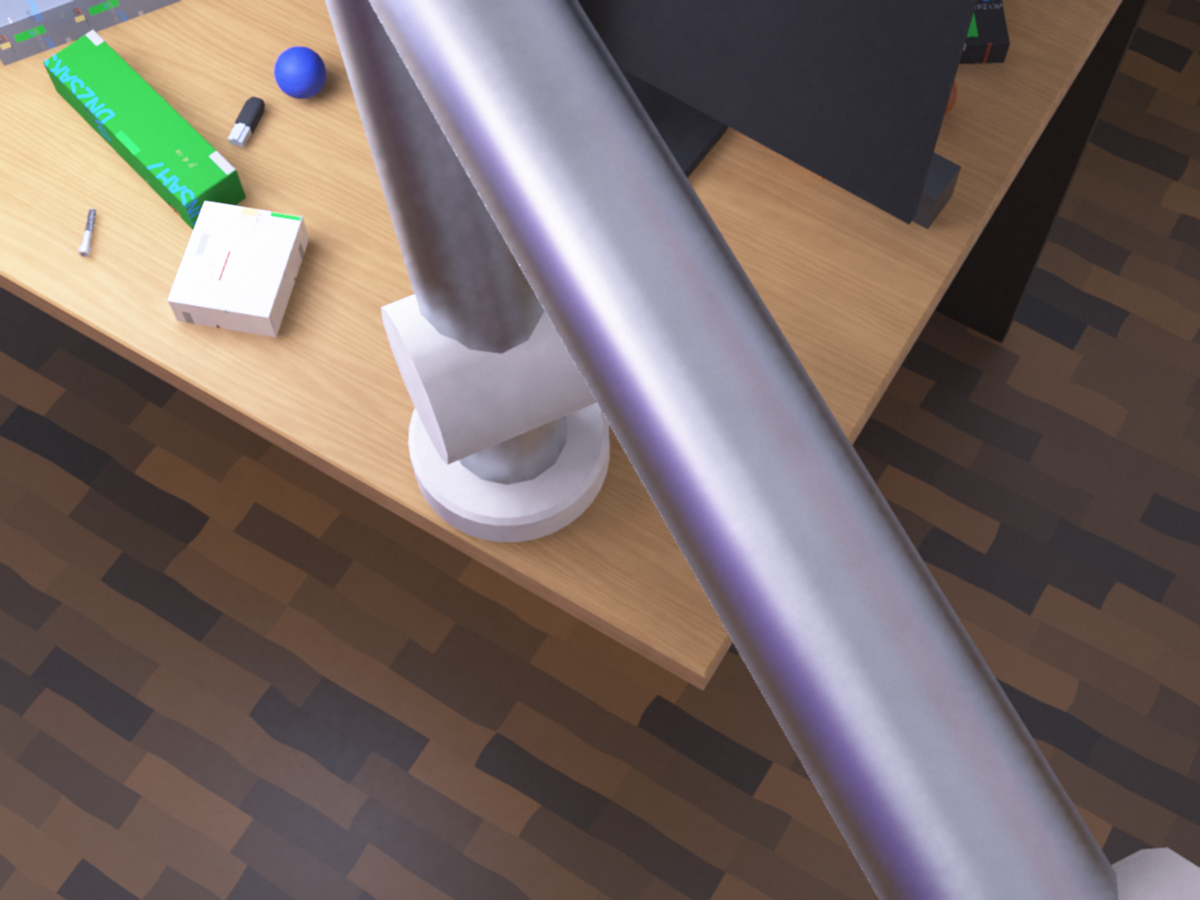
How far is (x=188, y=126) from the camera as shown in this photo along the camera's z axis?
119.8 cm

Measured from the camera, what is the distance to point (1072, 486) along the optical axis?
72.69 inches

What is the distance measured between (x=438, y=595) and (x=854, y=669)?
4.100 feet

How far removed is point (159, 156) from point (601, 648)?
79.3 centimetres

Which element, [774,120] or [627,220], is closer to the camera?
[627,220]

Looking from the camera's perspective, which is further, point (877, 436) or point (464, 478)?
point (877, 436)

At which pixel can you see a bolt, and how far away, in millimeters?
(88, 233), 1190 millimeters

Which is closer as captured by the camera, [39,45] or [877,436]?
[39,45]

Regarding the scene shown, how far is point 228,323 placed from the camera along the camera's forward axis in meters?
1.151

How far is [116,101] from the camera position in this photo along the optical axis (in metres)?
1.209

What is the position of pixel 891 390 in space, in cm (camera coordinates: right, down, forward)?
(34.6, -7.1, 190.5)

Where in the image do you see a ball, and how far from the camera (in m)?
[300, 72], 1.222 m

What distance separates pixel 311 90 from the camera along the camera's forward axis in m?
1.234

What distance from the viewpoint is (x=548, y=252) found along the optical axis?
0.643m

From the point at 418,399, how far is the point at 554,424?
0.305ft

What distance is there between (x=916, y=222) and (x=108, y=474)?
106.5cm

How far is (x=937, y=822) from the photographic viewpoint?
0.559 meters

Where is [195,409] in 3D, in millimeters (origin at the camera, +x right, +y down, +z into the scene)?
(-479, -48, 1902)

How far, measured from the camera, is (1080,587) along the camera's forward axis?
5.873ft
